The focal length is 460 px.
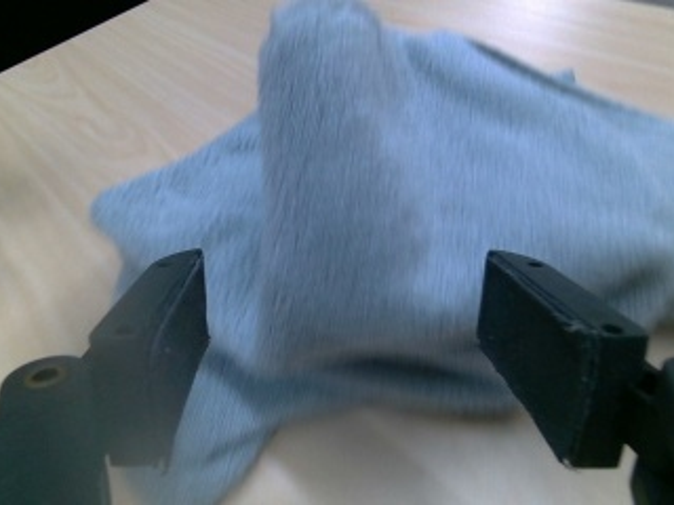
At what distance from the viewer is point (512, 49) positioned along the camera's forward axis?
0.341 m

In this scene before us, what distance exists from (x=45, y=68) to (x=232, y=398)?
406mm

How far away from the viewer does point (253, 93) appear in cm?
33.8

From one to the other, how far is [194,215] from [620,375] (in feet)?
0.589

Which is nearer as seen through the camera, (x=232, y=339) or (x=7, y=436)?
(x=7, y=436)

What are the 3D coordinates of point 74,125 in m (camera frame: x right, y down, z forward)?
(-0.206, -0.100, 0.344)

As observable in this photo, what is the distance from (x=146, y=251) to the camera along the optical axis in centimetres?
19.8

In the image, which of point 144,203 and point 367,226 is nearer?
point 367,226

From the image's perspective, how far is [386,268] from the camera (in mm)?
146

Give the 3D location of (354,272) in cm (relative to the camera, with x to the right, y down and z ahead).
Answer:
(0.5, 0.6, 14.5)

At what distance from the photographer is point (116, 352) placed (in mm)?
67

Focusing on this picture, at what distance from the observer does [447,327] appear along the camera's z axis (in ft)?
0.487

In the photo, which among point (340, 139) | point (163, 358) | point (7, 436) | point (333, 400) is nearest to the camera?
point (7, 436)

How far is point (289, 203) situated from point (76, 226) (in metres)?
0.200

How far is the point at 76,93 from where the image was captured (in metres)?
0.375

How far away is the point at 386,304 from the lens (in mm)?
148

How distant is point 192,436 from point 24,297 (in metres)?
0.143

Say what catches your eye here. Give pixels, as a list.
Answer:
- towel (445, 211)
